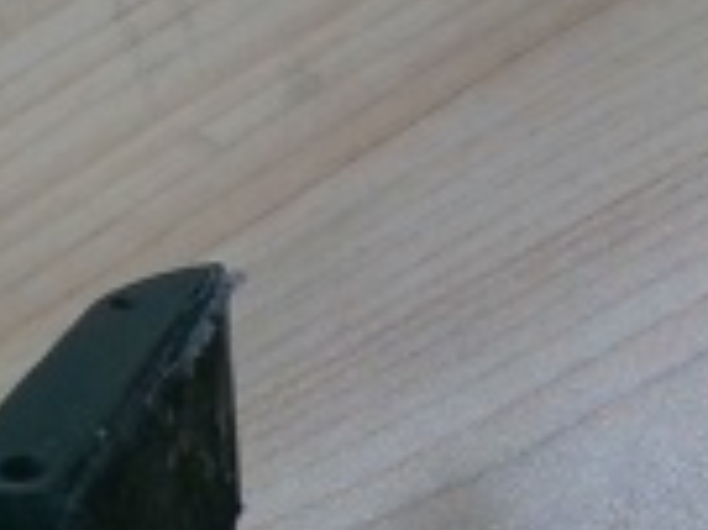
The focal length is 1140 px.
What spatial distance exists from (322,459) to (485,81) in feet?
0.18

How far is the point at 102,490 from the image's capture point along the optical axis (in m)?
0.07

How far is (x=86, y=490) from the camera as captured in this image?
0.07 m

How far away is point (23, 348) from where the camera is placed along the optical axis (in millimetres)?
160

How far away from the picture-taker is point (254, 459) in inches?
5.58

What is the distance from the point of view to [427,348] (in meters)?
0.14

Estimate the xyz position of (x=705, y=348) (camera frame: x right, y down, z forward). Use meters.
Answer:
(0.041, 0.010, 0.128)

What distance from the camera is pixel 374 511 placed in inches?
5.27

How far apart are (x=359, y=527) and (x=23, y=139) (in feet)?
0.27

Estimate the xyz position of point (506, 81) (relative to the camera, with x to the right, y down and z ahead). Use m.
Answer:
(0.021, -0.025, 0.152)

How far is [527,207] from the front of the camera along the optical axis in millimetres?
143

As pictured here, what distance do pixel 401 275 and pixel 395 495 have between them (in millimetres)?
28

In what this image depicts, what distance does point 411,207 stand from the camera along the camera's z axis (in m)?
0.15

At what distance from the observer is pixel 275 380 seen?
0.14m

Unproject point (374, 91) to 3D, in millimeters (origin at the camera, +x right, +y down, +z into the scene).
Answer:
(3, -24, 158)
